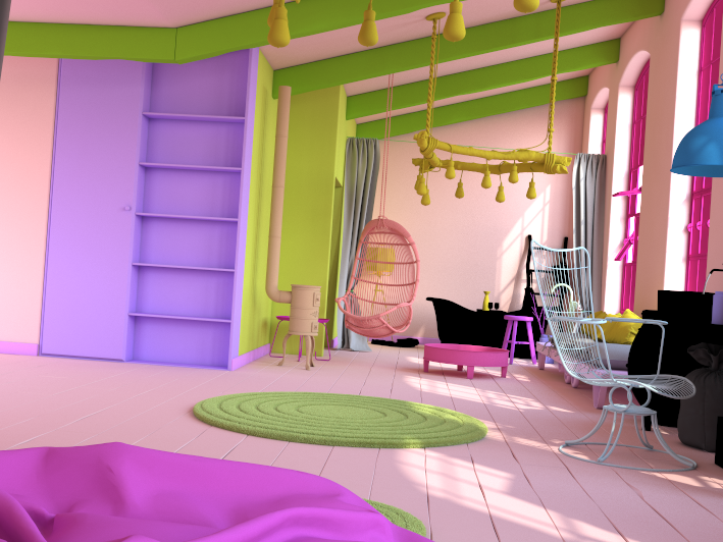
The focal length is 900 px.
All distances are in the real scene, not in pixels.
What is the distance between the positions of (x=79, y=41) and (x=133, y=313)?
2.49 meters

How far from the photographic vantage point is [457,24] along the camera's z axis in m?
4.04

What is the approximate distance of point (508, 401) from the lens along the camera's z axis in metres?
7.49

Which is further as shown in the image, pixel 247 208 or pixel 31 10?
pixel 247 208

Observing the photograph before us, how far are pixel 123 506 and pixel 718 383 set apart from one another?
4.66m

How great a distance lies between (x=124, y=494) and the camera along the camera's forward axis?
2010 mm

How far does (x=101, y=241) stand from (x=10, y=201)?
98 cm

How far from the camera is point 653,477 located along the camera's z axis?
4773 mm

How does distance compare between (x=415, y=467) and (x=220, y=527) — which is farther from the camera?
(x=415, y=467)

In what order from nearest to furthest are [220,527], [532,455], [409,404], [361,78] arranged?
[220,527] → [532,455] → [409,404] → [361,78]

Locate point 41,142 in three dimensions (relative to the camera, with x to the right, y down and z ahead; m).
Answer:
(-3.02, -1.22, 8.41)

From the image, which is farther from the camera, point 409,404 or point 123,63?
point 123,63

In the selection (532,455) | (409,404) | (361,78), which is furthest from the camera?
(361,78)

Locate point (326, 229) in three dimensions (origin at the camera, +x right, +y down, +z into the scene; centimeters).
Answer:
(-40, -48, 1046)

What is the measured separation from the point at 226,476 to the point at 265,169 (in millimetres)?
7496

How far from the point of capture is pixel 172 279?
8.56 meters

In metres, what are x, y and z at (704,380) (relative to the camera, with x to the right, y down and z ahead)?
(2.16, 0.69, 5.80)

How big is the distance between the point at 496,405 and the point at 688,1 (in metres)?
4.25

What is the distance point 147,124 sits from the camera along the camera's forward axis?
855cm

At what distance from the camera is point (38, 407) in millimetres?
5536

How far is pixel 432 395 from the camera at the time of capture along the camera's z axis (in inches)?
297

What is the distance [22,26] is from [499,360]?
5.46m

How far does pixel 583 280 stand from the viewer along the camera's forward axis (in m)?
11.6
